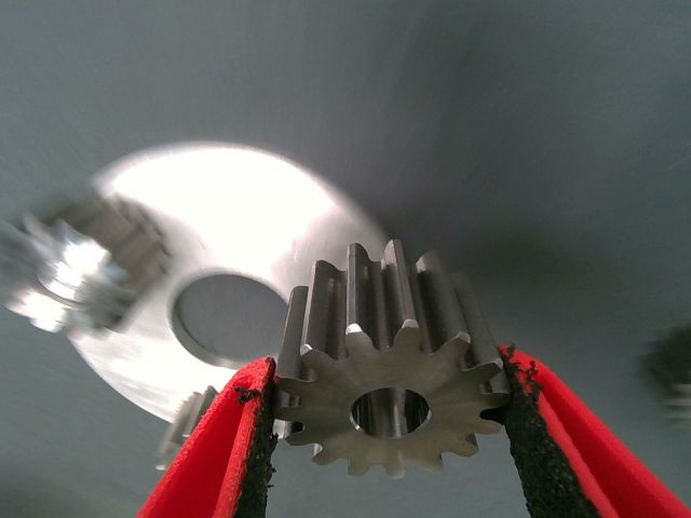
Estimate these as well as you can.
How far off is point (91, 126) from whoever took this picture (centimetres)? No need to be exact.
13 centimetres
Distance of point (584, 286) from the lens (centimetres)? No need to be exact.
16 centimetres
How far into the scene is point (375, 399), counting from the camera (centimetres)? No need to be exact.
9 centimetres
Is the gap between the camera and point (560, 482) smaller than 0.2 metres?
Yes
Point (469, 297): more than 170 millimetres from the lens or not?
No
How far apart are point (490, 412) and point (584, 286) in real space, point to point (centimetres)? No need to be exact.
10 centimetres
